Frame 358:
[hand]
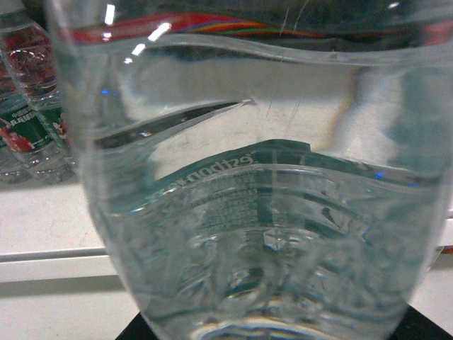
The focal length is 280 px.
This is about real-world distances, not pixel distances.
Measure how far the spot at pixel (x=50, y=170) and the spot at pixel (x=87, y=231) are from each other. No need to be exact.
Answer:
12 cm
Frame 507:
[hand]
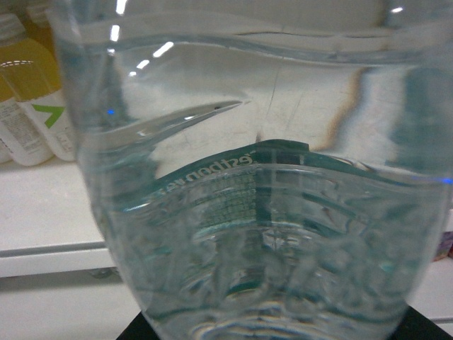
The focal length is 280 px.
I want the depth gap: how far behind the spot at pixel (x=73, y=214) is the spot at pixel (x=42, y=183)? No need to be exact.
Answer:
It's 5 cm farther away.
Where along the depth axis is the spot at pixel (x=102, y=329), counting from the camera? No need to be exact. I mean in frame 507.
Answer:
Depth: 53 cm.
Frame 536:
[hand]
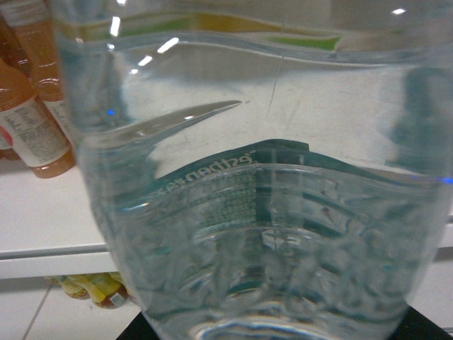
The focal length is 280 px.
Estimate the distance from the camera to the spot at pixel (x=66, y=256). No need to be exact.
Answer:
Estimated at 30 cm.
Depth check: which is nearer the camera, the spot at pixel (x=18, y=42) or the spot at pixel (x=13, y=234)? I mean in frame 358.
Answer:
The closer one is the spot at pixel (x=18, y=42).
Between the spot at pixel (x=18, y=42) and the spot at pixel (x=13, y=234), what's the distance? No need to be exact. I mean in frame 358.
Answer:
Roughly 22 cm in a straight line.
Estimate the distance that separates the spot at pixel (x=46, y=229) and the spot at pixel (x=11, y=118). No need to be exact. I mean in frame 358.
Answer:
It comes to 13 cm.
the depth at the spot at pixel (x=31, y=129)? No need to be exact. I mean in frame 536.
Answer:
It's roughly 35 cm from the lens.
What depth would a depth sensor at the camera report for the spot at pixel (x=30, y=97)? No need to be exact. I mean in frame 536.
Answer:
Close to 34 cm.
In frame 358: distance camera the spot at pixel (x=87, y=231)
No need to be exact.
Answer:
Its depth is about 33 cm.
